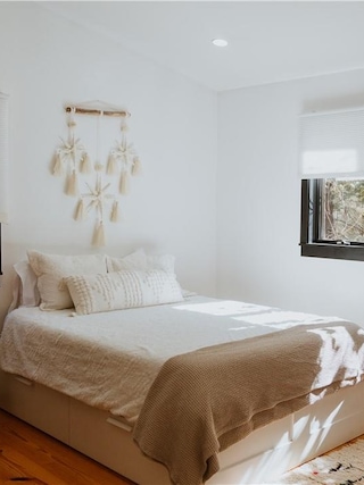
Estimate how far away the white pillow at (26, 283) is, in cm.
382.8
